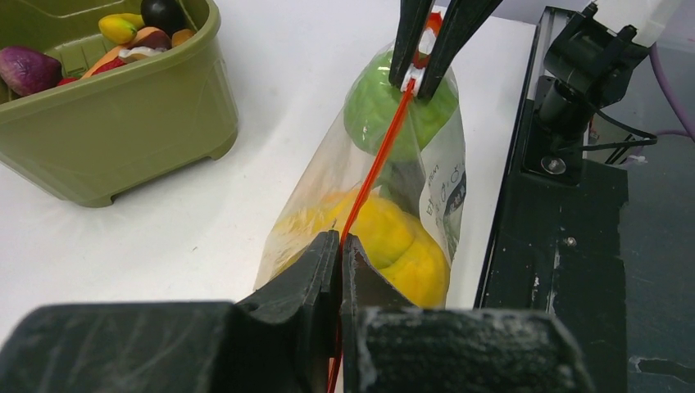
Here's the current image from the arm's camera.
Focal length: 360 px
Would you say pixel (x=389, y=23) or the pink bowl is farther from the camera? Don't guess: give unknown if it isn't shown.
unknown
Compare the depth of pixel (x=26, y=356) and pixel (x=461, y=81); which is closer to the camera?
Pixel (x=26, y=356).
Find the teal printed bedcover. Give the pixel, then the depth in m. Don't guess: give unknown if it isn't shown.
unknown
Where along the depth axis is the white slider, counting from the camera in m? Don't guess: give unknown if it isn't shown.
0.19 meters.
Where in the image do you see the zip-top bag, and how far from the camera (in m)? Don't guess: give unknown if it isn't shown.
(x=447, y=176), 0.23 meters
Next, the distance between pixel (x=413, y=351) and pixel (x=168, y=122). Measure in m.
0.41 meters.
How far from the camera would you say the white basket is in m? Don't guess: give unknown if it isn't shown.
unknown
